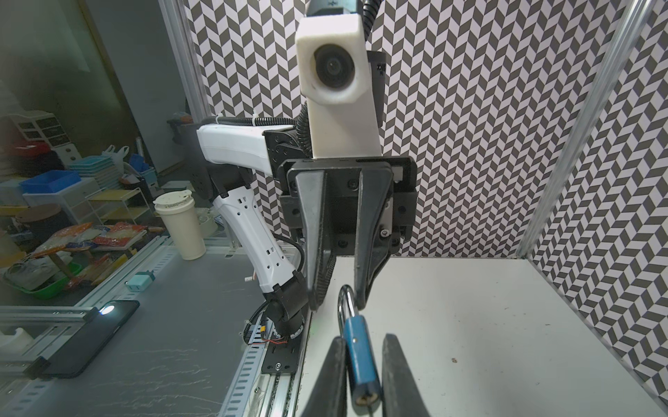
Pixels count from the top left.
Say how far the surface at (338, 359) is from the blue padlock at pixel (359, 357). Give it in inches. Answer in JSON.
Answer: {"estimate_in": 0.3}
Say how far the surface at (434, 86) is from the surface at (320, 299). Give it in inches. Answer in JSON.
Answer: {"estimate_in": 25.1}
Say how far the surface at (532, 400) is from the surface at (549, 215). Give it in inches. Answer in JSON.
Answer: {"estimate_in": 21.7}
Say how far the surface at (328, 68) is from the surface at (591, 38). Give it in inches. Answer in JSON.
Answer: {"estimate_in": 31.2}
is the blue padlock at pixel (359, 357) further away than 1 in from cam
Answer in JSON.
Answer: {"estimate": true}
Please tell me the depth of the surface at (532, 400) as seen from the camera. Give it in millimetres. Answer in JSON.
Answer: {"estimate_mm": 445}
